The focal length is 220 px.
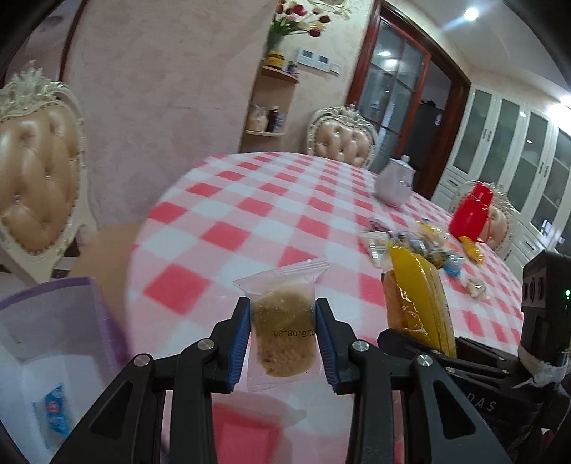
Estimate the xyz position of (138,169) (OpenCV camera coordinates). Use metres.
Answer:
(-0.699, -0.374, 0.858)

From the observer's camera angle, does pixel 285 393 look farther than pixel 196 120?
No

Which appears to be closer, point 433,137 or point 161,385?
point 161,385

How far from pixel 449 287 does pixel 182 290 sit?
445 mm

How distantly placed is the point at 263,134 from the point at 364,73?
98.9 cm

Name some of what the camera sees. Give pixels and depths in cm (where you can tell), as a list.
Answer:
- tufted chair (36, 178)
- blue packet (54, 414)
- red flask (471, 214)
- red-checked table (250, 207): 37.9 cm
- pale teapot (394, 186): 57.5 cm
- brown crumbly snack (284, 332): 10.9 cm

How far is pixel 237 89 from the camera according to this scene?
792 millimetres

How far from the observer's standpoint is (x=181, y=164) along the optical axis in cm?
92.7

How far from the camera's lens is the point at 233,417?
0.120m

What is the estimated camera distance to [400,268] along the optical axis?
158 millimetres

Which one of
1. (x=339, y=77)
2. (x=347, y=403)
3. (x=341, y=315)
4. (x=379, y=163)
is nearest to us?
(x=347, y=403)

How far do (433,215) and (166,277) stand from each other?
93.0 centimetres

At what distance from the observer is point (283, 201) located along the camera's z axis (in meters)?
0.437

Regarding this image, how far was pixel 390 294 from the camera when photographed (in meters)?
0.159

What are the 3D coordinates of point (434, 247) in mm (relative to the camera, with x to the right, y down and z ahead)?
(313, 3, 374)

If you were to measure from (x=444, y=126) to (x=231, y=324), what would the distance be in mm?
2890

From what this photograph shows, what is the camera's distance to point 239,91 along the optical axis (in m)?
0.803

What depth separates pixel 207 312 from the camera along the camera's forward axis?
0.625 ft
